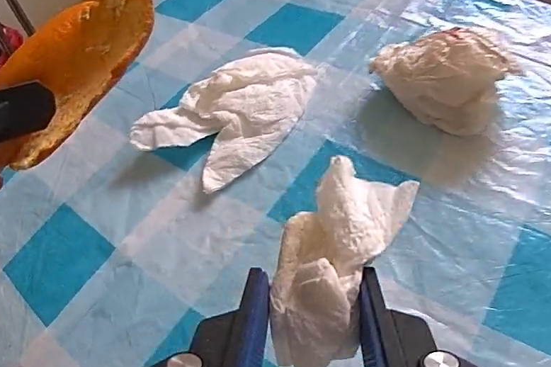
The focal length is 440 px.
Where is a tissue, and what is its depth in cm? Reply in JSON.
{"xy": [326, 246], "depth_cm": 11.7}
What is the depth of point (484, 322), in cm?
16.5
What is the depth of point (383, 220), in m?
0.126
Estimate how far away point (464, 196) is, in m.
0.205
